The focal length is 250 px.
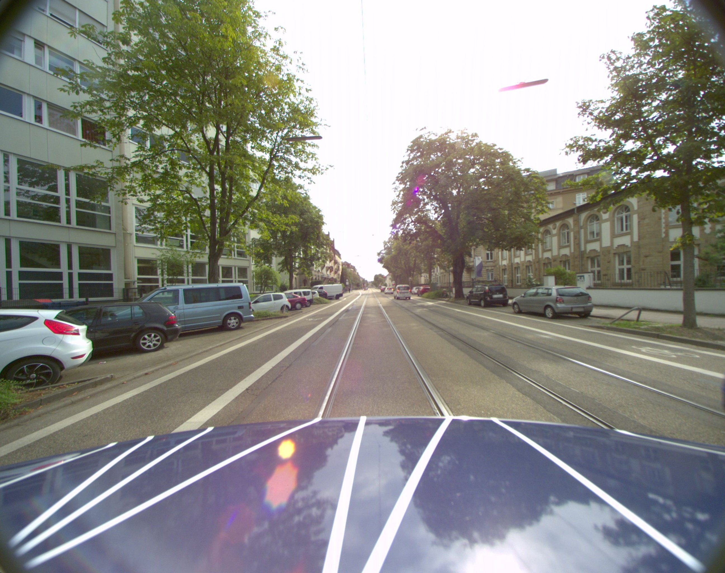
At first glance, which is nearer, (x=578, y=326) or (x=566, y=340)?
(x=566, y=340)

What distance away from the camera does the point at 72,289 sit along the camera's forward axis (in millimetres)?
12665

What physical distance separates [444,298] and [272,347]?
25.7 meters

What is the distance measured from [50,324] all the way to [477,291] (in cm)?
1971

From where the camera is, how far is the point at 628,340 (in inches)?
284

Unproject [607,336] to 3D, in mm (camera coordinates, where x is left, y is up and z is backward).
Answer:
(-7479, -1457, -7822)

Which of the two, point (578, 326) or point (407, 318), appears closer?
point (578, 326)

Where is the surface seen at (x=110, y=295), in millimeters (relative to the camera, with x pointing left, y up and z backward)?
(13909, -319, -13953)

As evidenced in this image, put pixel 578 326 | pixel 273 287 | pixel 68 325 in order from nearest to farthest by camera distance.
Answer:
pixel 68 325, pixel 578 326, pixel 273 287

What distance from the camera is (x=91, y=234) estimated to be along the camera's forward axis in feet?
43.6

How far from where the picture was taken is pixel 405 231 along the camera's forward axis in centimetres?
2970

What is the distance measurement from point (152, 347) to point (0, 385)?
3038mm

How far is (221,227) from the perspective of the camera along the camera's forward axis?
13293 mm

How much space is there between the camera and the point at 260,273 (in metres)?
30.9

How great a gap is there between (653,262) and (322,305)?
82.3 ft

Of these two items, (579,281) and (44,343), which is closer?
(44,343)

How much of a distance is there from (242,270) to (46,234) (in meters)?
16.8

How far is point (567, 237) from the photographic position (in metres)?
24.4

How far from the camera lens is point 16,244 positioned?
11.3 m

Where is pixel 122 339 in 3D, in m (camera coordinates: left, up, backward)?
(6.28, -1.30, -6.63)

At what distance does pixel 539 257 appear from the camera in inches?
1107

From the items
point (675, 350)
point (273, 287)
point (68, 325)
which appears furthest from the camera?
point (273, 287)

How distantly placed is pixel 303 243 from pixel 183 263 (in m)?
9.47
